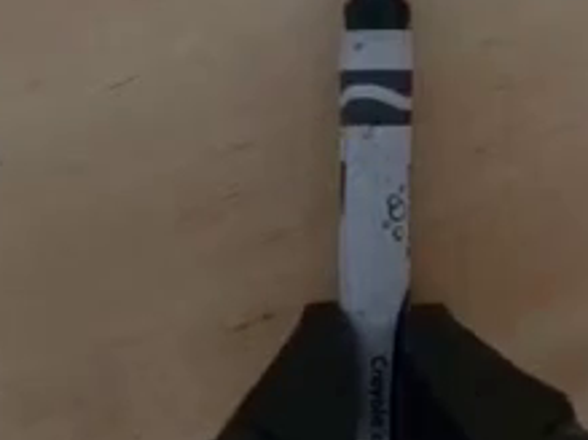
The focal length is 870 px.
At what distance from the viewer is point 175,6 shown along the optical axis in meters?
0.096

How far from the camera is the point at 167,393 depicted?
0.344 ft

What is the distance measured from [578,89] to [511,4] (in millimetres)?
12

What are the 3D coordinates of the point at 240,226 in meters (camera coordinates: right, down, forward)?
(-0.006, 0.001, 0.100)

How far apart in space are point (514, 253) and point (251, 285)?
30 mm

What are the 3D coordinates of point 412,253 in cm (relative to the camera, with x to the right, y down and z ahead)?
(1.3, 0.4, 9.9)

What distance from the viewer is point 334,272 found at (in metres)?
0.100

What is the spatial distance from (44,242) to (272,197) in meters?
0.028

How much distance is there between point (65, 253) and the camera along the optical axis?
10.3 cm

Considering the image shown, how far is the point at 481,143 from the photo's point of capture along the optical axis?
0.316 feet

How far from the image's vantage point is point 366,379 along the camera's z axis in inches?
3.77

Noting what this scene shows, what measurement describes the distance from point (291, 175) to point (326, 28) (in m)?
0.017

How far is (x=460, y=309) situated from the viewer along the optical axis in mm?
100

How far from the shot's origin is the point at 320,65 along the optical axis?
9.6cm

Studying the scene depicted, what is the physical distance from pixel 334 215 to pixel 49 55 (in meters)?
0.037

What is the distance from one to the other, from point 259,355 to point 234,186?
20 mm

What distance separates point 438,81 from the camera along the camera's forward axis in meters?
0.095

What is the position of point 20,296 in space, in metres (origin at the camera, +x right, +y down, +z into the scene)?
(-0.033, 0.009, 0.104)
